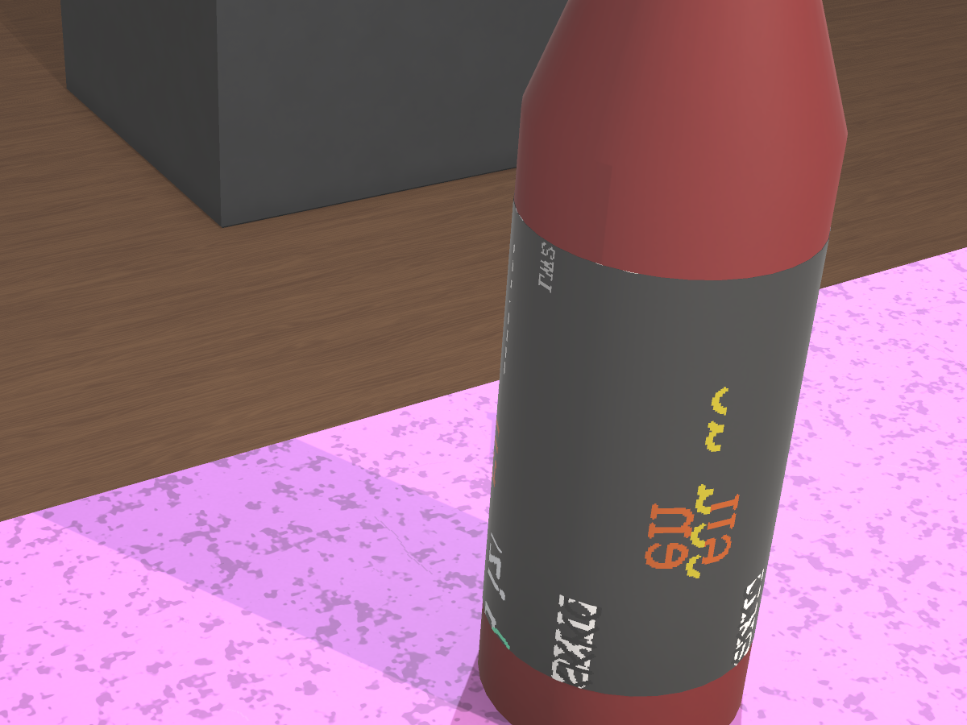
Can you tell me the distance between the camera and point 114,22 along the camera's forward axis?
2349mm

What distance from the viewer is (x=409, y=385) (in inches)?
73.29

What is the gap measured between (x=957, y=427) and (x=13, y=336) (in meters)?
1.674

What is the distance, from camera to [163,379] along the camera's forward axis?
6.031 ft

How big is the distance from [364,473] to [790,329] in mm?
128

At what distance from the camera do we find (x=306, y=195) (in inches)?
88.25

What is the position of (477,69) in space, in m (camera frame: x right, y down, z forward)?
(-0.009, -0.423, 2.308)

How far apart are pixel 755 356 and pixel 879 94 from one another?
8.910 feet

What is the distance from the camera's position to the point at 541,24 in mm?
2336

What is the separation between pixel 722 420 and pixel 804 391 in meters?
0.150

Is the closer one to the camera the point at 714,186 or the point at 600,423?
the point at 714,186

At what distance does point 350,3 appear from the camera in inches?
84.23

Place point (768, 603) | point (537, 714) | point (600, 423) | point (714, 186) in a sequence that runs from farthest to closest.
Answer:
point (768, 603) → point (537, 714) → point (600, 423) → point (714, 186)

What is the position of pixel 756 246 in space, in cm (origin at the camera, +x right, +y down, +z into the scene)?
(3.8, -1.6, 22.2)

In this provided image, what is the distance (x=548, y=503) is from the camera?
249mm

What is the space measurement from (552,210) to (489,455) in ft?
0.416

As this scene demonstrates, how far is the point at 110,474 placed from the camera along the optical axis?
1.667 meters

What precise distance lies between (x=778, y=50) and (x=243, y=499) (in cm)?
16.0

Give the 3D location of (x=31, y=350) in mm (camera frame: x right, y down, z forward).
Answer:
(-532, -15, 1878)

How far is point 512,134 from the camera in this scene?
2399 millimetres

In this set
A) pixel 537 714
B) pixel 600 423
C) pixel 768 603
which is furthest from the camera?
pixel 768 603
